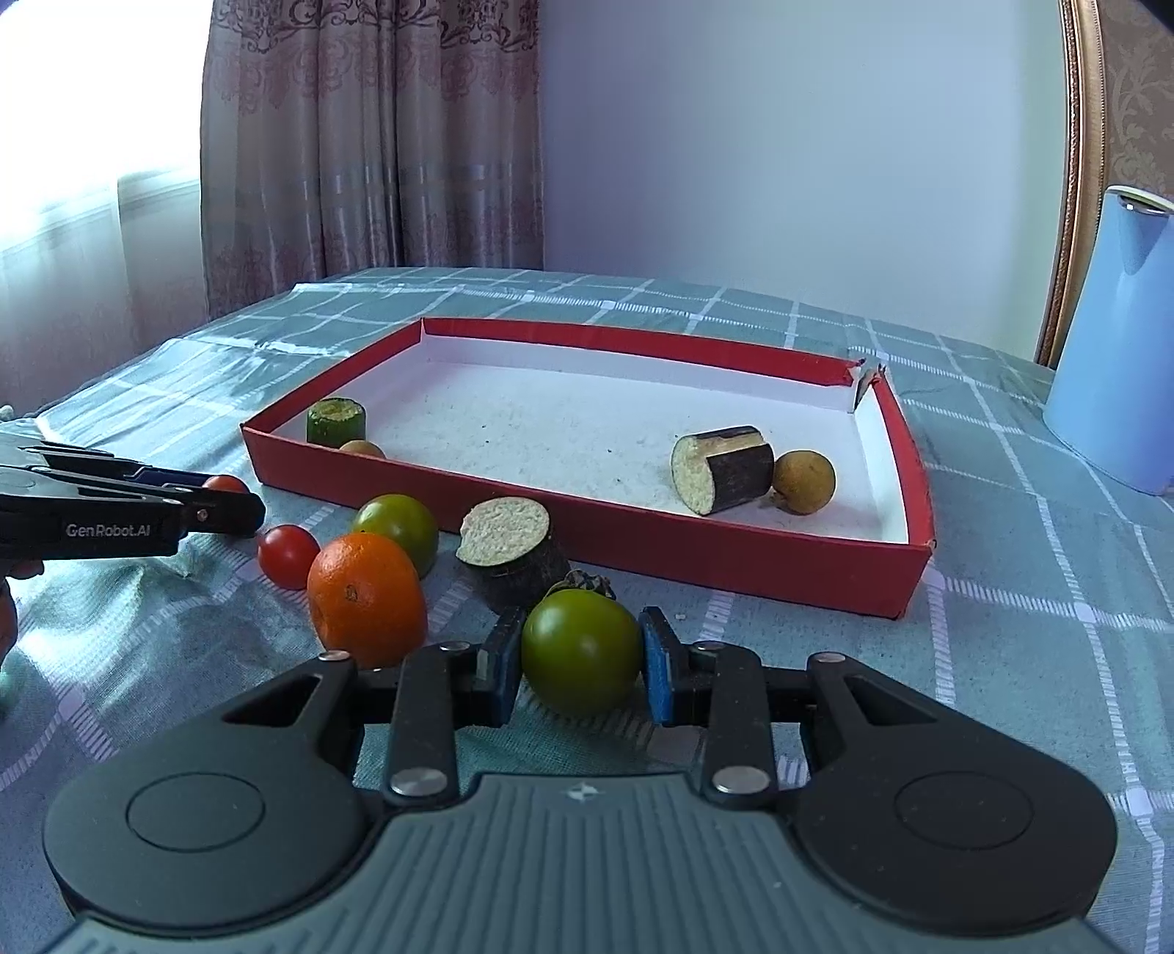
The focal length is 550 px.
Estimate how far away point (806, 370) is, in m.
0.321
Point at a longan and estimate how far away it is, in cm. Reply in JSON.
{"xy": [803, 471], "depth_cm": 22.2}
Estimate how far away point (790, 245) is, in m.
1.003
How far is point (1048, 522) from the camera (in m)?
0.227
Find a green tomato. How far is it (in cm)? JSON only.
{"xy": [581, 649], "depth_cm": 12.1}
